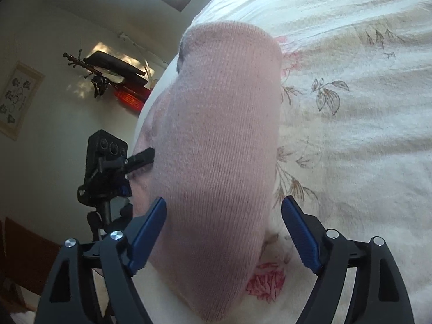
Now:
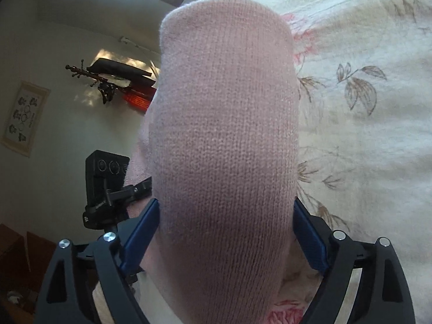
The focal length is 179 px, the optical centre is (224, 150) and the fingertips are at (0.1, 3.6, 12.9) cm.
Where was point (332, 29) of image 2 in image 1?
[314, 52]
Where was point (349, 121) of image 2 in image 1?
[318, 118]
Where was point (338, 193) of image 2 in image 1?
[307, 170]
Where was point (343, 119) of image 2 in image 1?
[313, 117]
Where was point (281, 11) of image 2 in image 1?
[277, 33]
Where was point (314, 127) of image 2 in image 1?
[291, 122]
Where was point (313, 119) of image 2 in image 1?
[291, 116]
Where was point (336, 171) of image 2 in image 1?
[306, 154]
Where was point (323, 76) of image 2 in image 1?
[302, 87]
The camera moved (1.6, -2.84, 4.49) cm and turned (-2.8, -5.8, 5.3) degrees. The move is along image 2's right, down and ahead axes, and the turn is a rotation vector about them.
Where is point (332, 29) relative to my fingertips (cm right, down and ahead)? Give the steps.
In image 1: (314, 52)
Lens distortion: too large to triangulate
Depth ~ 12.0 cm
Right of the camera ~ 10.5 cm
Down from the camera ~ -11.7 cm
From the fingertips = (right, down, depth) - fingertips = (10.5, -11.7, 12.0) - (0.1, 3.6, 12.9) = (10.4, -15.3, -0.9) cm
Would closing now pinch that exact spot? no
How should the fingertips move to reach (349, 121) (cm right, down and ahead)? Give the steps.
In image 1: (318, 118)
Lens distortion: too large to triangulate
Depth ~ 11.1 cm
Right of the camera ~ 9.6 cm
Down from the camera ~ -2.2 cm
From the fingertips = (right, down, depth) - fingertips = (9.6, -2.2, 11.1) - (0.1, 3.6, 12.9) = (9.5, -5.8, -1.8) cm
Would closing now pinch that exact spot? no
